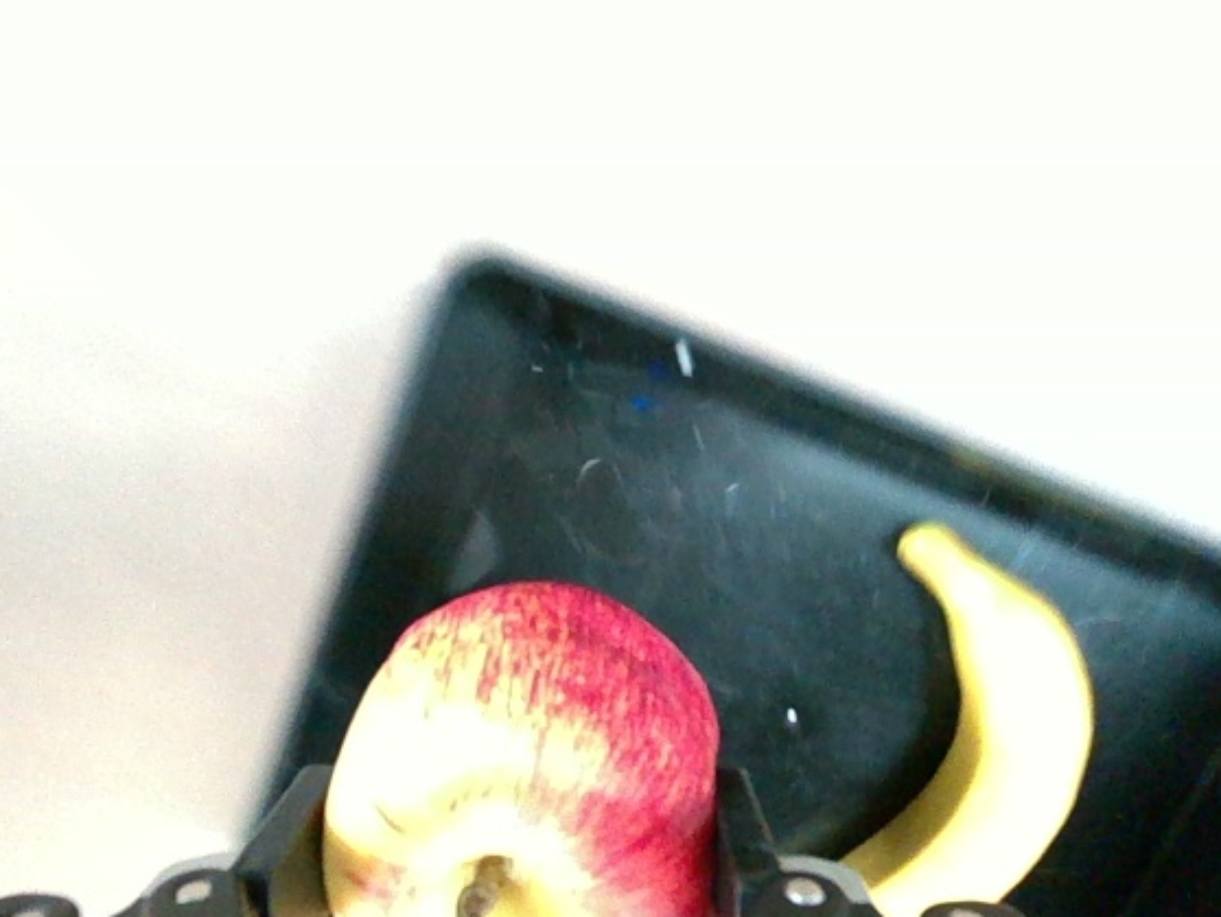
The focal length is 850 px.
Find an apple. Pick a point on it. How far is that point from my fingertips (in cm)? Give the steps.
Where the fingertips would meet: at (522, 833), depth ≈ 16.4 cm
Apple: at (517, 843), depth ≈ 12.1 cm
Ahead = object depth − fingertip depth = 12.1 − 16.4 = -4.3 cm
Right of the fingertips ≈ 0.2 cm
Down from the fingertips ≈ -1.5 cm
Straight-line distance = √(ahead² + right² + down²) = √((-4.3)² + 0.2² + (-1.5)²) = 4.6 cm
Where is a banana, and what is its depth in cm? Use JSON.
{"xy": [970, 837], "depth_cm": 29.3}
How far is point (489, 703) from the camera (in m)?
0.12
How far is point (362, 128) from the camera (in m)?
0.31
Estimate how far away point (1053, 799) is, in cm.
28.6
